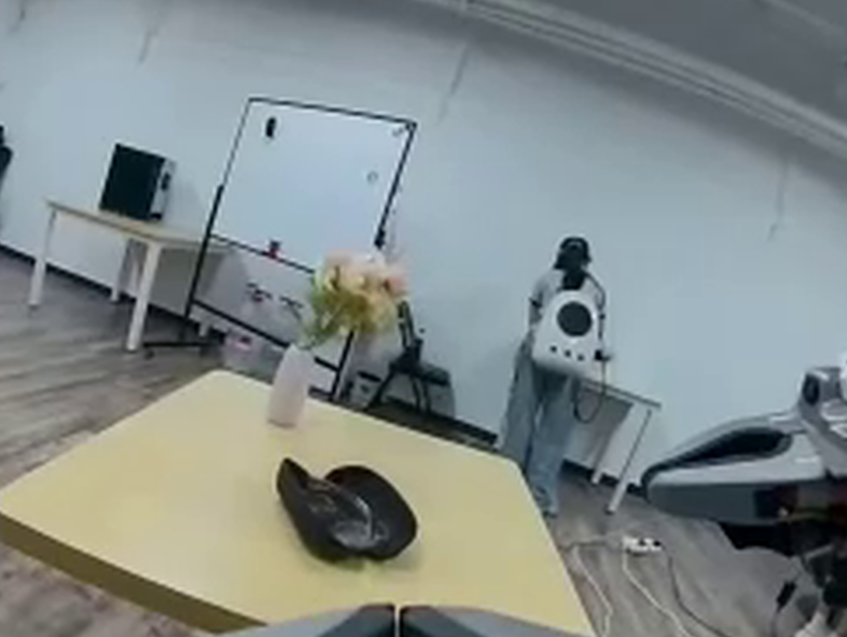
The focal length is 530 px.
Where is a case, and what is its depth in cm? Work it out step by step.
Location: (344, 502)
Edges: (285, 508), (414, 520)
Size in pixels = sqrt((414 - 285)^2 + (520 - 508)^2) = 130 px
Physical size ≈ 14.2 cm
Depth = focal length * physical size / size in pixels = 530 * 14.2 / 130 = 57.9 cm
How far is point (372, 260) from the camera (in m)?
0.780
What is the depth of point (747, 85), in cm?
278.3
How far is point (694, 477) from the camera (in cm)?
28.2
